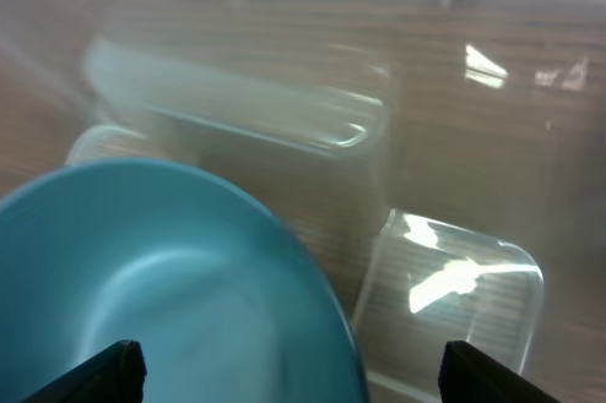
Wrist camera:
To center the blue bowl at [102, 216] on the tool axis, the gripper moves three inches to the left and zero inches up.
Along the gripper's pointing direction, the blue bowl lies ahead of the fingertips by three inches.
